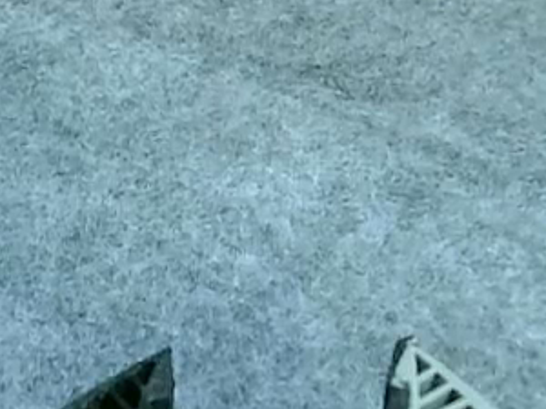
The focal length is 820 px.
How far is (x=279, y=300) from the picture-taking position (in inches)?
6.92

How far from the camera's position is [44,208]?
0.633ft

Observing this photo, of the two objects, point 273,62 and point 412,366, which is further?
point 273,62

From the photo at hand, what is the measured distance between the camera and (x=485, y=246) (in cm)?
17.8

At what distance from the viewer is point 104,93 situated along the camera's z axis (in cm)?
20.9

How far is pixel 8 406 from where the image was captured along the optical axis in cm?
16.9

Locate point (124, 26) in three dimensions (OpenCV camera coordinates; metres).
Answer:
(-0.040, -0.048, 0.220)

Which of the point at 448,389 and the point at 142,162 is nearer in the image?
the point at 448,389

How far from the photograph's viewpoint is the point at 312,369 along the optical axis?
16.7 centimetres

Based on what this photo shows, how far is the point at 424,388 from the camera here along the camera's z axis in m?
0.119

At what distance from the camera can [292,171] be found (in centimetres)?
19.2

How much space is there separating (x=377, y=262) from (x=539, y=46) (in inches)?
2.75

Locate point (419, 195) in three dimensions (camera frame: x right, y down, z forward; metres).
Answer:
(0.033, -0.002, 0.186)

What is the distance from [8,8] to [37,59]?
0.022 metres

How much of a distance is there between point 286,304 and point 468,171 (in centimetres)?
5.2

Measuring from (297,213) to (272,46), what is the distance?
0.050 m

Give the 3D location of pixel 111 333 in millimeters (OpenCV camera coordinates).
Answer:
(-35, 28, 175)

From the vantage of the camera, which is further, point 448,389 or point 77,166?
point 77,166

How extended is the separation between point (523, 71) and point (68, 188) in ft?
0.367

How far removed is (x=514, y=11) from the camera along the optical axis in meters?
0.210
